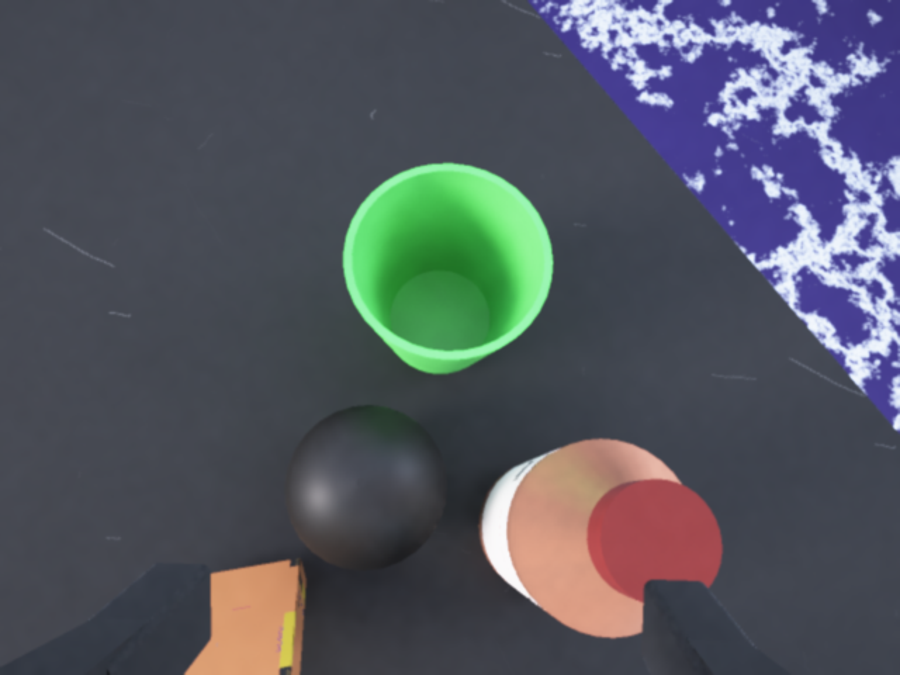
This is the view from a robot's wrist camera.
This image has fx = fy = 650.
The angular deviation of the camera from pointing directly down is 15°.
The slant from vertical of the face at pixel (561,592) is 29°.
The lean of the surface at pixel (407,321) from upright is 90°.
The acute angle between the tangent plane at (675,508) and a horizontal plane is 0°.
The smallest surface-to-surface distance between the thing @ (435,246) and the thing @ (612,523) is 4.2 centimeters.
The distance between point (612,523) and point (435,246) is 17.9 centimeters.
